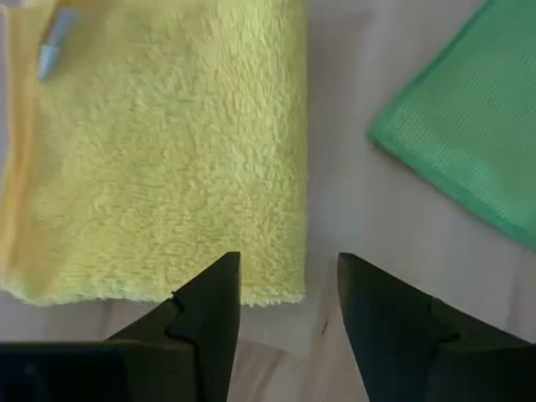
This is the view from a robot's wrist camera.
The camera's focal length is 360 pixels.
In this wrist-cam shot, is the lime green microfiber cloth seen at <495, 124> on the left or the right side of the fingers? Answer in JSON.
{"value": "right"}
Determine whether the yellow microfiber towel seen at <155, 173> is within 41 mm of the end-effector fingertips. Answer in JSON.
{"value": false}
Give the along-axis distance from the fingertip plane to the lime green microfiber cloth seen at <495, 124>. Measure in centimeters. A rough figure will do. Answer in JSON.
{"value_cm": 8}
